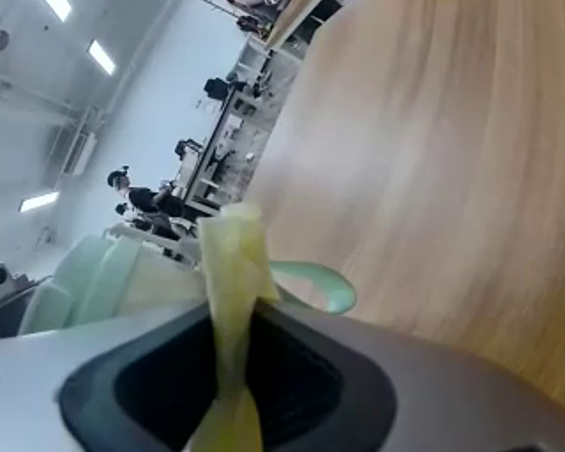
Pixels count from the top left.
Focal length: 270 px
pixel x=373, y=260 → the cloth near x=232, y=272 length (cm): 14.4
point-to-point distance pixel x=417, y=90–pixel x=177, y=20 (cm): 569.4
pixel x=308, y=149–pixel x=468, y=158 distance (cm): 24.7
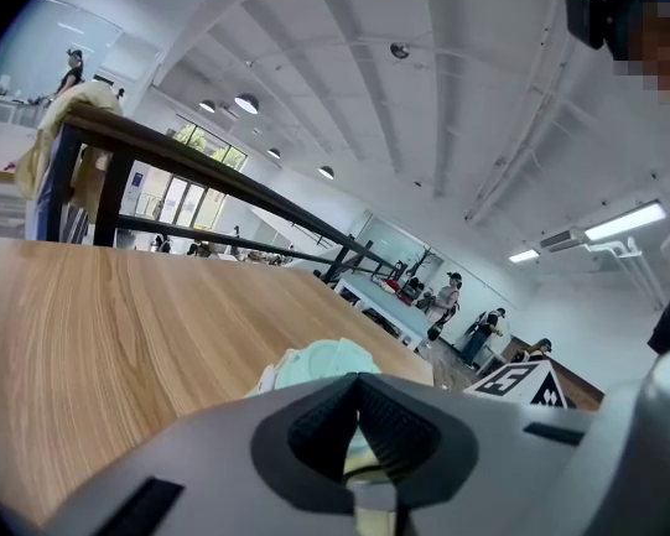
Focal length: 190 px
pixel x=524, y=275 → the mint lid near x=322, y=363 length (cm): 670.8
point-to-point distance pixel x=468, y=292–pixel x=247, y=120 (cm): 843.5
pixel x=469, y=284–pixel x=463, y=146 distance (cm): 374.5
